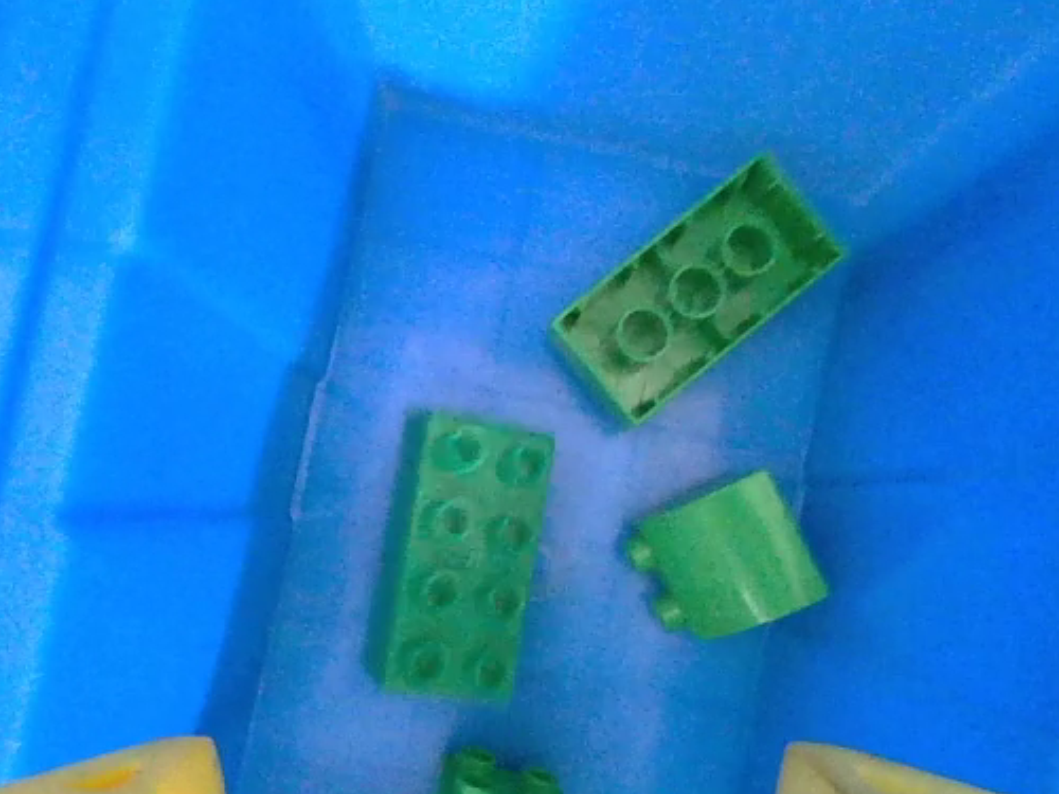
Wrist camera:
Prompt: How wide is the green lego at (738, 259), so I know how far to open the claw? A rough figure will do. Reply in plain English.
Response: I'd say 30 millimeters.

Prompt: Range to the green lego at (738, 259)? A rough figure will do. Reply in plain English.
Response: Roughly 194 millimeters.

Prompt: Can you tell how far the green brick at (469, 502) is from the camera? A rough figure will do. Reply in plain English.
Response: The camera is 186 millimeters from the green brick at (469, 502).

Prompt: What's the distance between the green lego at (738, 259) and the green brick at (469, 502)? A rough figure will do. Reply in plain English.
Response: I get 85 millimeters.

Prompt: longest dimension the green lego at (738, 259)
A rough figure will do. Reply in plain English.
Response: Probably 63 millimeters.

